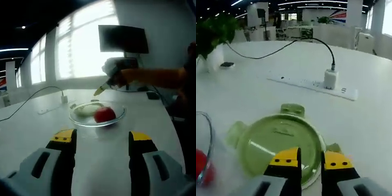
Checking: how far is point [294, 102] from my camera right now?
283 millimeters
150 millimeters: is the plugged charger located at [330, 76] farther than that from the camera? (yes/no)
yes
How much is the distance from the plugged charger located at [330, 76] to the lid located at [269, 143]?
226 millimeters
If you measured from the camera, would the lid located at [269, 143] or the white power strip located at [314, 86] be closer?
the lid
